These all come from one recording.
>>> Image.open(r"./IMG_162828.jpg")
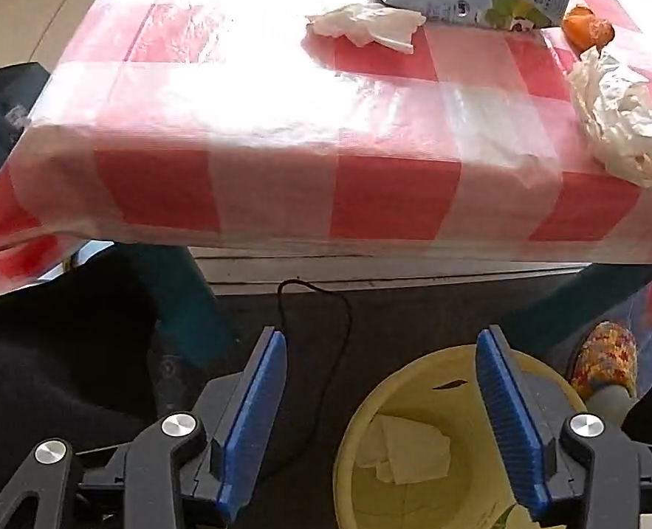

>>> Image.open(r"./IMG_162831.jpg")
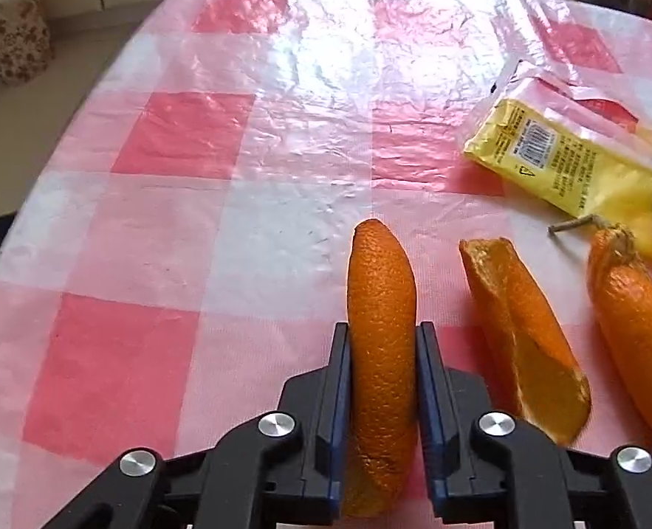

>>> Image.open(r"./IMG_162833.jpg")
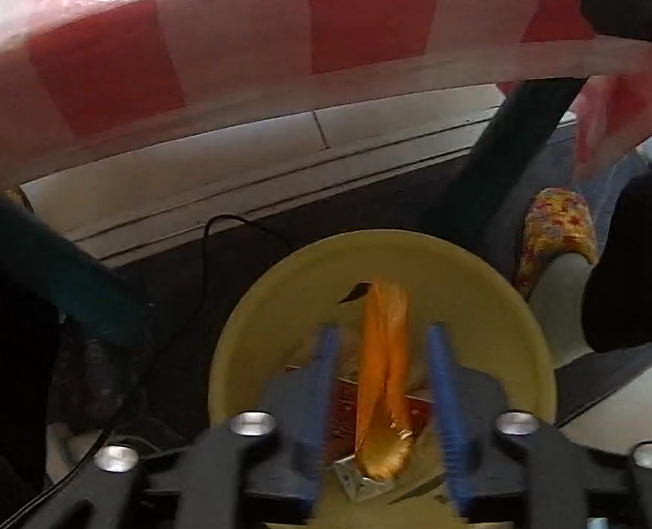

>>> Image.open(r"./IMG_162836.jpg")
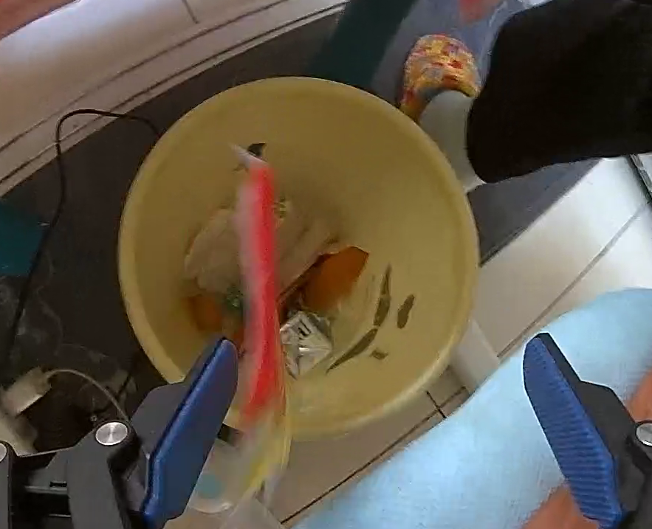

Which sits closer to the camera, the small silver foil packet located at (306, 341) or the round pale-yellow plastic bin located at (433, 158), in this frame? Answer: the round pale-yellow plastic bin
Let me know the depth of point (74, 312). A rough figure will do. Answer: roughly 45 centimetres
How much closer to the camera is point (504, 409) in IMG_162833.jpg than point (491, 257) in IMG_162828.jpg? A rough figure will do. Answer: 16 centimetres
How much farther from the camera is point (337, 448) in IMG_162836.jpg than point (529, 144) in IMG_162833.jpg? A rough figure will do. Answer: 14 centimetres
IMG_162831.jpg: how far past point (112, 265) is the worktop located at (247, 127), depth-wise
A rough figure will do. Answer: roughly 4 centimetres
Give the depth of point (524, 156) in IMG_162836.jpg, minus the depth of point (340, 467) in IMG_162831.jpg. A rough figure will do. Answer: 30 centimetres
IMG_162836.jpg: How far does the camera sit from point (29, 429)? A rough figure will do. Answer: roughly 40 centimetres
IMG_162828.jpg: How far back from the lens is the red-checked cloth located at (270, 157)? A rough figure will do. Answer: roughly 19 centimetres
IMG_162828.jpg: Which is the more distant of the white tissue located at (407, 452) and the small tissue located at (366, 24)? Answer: the white tissue
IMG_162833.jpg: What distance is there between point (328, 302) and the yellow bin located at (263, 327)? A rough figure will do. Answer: roughly 9 centimetres
